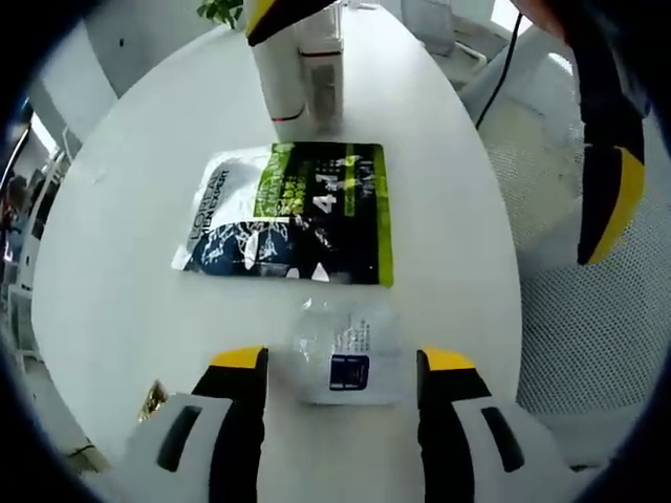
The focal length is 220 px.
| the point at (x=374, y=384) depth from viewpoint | 11.3 cm |
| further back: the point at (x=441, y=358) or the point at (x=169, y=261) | The point at (x=169, y=261) |
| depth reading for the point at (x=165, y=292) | 13.1 cm |
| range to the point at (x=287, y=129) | 15.7 cm |
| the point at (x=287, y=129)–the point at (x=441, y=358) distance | 18.7 cm |
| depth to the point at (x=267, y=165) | 16.5 cm |
